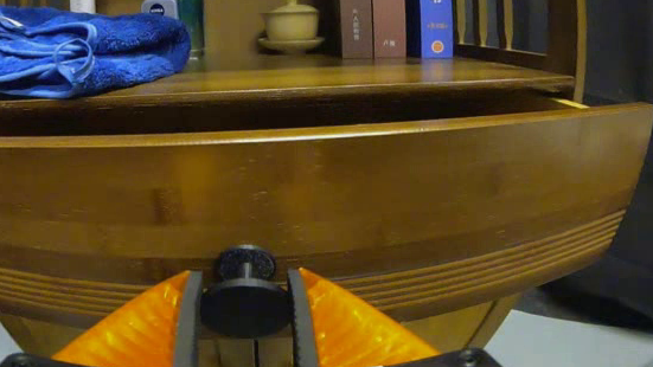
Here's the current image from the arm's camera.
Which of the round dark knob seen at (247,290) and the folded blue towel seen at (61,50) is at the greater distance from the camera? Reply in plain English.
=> It's the folded blue towel.
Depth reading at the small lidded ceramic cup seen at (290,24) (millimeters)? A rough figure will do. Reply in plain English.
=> Its depth is about 426 mm.
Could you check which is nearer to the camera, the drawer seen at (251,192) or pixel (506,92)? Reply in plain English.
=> Looks like the drawer seen at (251,192).
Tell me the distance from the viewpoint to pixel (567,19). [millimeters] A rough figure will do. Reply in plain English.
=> 243 mm.
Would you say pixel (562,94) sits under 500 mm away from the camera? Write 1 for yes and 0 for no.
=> 1
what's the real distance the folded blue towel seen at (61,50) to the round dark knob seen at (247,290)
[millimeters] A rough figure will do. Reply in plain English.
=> Close to 221 mm.
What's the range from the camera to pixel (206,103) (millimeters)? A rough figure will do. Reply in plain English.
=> About 217 mm.
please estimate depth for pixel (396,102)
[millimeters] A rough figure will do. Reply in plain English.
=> The depth is 242 mm.
